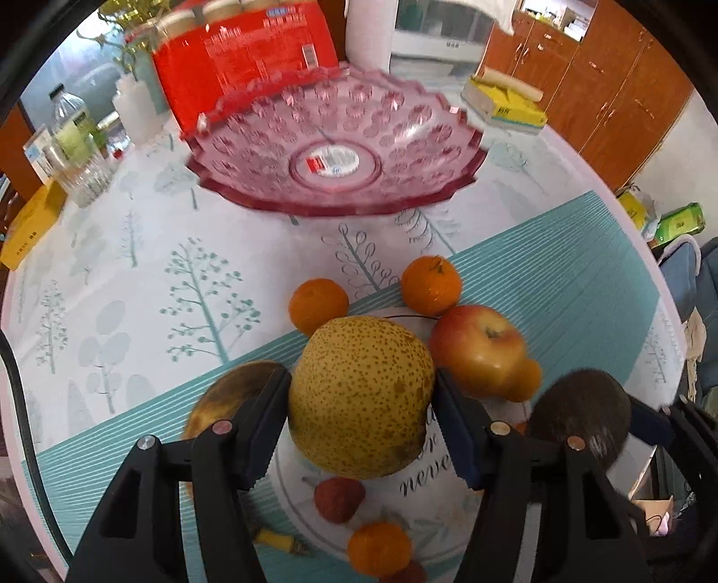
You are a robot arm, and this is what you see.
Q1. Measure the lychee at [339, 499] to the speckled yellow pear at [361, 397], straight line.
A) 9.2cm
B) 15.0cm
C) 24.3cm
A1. A

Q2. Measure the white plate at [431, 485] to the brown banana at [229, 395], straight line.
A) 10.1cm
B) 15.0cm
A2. B

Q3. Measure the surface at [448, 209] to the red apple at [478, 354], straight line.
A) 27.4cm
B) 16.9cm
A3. B

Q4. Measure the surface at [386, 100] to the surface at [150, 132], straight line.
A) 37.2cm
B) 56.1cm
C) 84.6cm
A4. A

